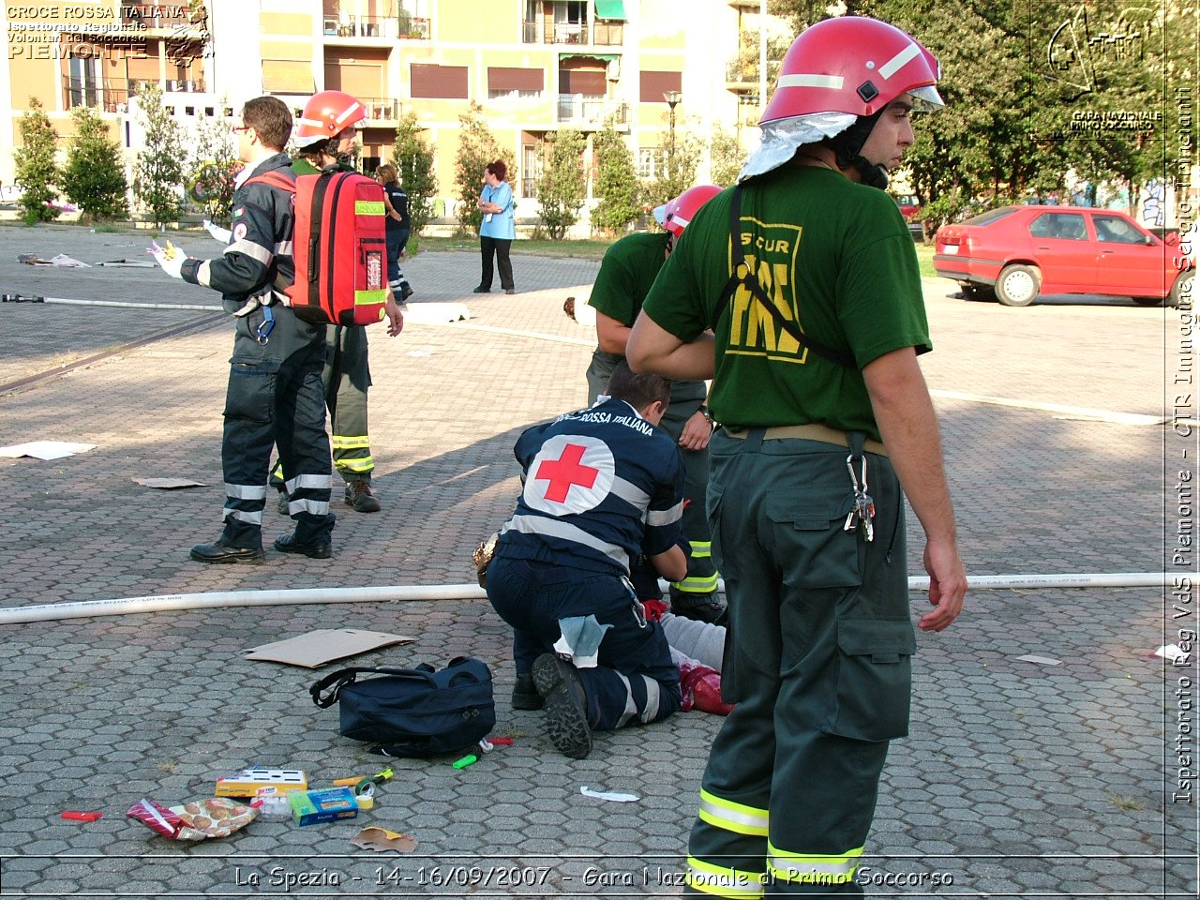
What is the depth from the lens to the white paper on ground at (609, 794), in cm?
396.3
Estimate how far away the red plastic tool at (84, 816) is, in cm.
365.2
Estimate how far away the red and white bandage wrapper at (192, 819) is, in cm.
358.2
